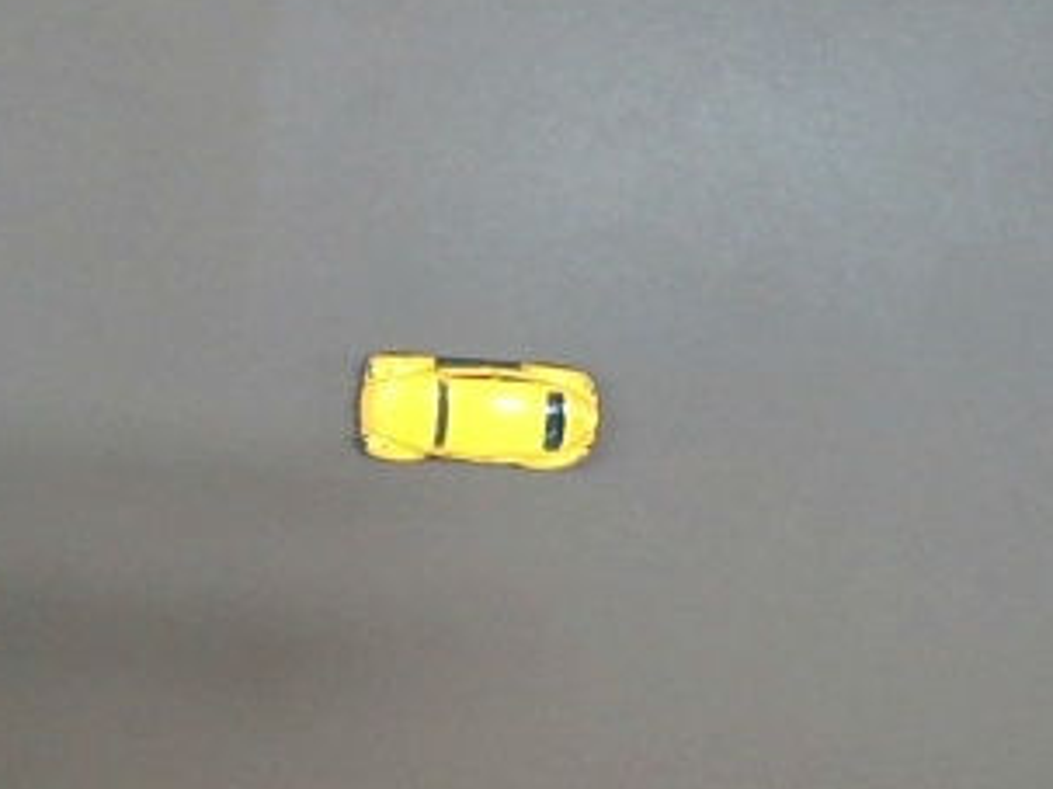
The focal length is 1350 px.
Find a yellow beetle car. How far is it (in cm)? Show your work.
Pixel: (425, 404)
Endpoints: (359, 406), (598, 417)
Span in the image = √((598 - 359)² + (417 - 406)²) = 239 px
Physical span ≈ 10.3 cm
Depth = focal length · physical span / span in the image = 1350 · 10.3 / 239 = 58.2 cm
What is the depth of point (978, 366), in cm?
61.1
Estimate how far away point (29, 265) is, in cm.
61.8
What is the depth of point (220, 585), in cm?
62.5
